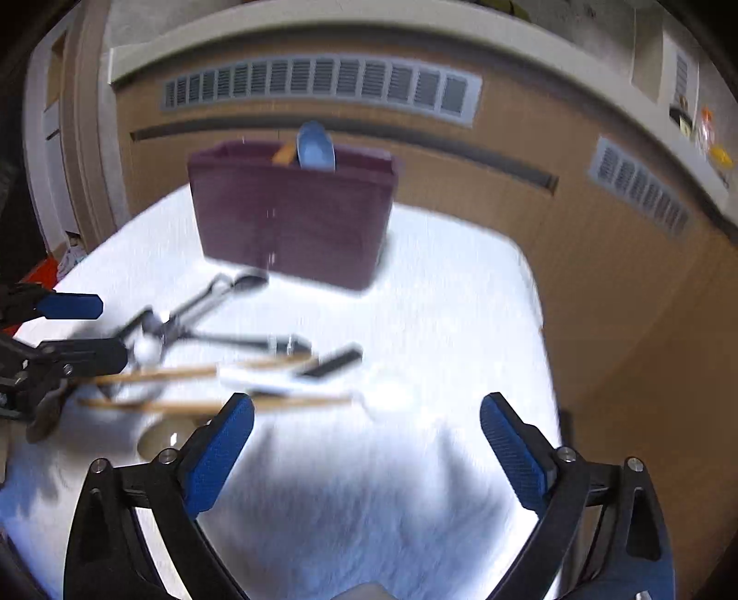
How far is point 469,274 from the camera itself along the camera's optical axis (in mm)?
292

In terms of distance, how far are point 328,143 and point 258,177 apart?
78mm

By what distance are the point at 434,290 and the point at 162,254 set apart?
0.29 m

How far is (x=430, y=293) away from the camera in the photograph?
0.842 feet

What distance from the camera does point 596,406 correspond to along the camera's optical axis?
551 mm

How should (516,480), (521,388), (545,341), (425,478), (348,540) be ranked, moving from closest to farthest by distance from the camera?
(516,480), (348,540), (425,478), (521,388), (545,341)

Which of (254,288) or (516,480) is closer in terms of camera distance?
(516,480)

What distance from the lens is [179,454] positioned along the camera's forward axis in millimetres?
65

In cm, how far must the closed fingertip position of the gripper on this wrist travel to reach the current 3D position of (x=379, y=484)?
5.5

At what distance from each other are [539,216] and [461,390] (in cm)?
33.4

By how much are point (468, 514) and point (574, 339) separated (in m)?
0.53

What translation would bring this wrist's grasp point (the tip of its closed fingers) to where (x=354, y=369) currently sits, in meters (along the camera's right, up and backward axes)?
(-0.010, -0.001, -0.056)

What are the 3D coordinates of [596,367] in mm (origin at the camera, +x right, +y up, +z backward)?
(551, -129, -509)

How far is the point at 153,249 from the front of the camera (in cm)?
25.0

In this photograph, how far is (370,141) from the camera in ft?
1.18

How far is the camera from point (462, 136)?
0.32m

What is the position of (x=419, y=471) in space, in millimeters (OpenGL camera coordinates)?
(29, -88, -140)

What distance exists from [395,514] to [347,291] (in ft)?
0.58

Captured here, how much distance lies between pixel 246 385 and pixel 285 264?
0.11 metres

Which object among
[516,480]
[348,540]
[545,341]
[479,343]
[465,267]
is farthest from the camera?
[545,341]

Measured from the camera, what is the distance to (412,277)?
0.887 feet

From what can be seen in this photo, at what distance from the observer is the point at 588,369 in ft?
1.71

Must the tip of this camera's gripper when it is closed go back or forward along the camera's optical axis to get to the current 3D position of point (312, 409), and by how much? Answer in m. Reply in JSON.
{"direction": "forward", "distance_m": 0.031}

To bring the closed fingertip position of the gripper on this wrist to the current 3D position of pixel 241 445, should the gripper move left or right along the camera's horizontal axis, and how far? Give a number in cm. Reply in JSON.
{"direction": "left", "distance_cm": 5.0}

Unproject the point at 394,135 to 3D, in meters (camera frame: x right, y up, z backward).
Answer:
(0.039, 0.256, -0.351)

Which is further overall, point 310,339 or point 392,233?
point 392,233

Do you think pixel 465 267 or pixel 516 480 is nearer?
pixel 516 480
